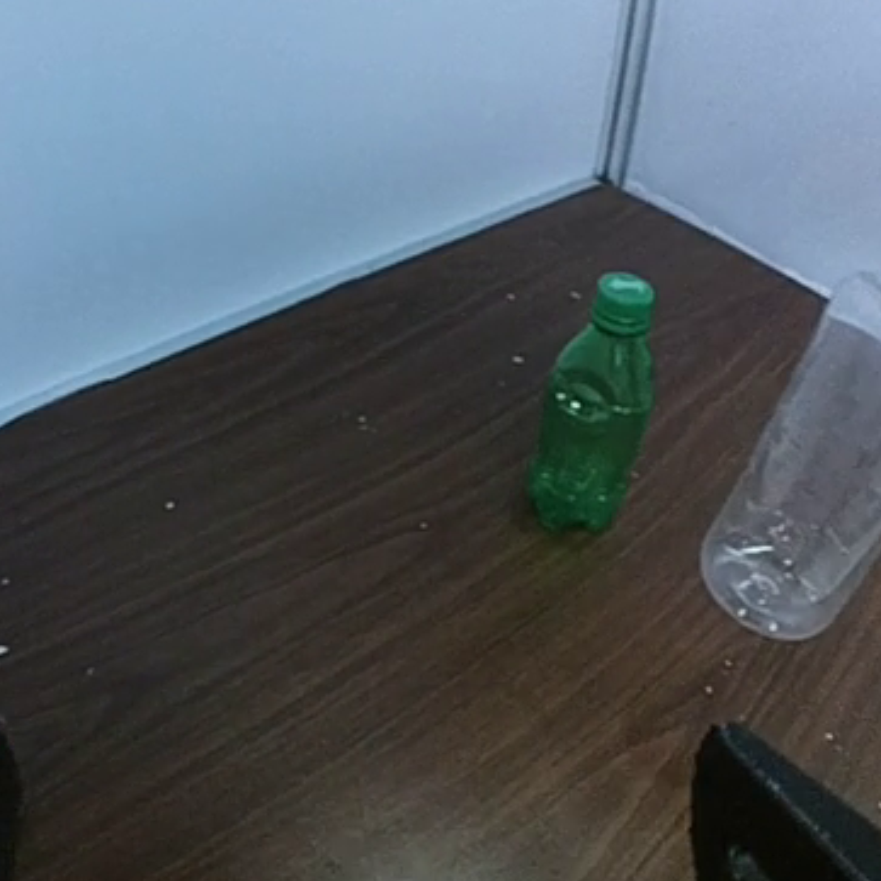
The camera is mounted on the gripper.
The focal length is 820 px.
Gust hitting the green bottle seen at (598, 406) on its centre-facing side: would it move right or left in the photo? Answer: right
Trimming one side off the image so that the green bottle seen at (598, 406) stays in, which side goes, the right or left? Answer: left
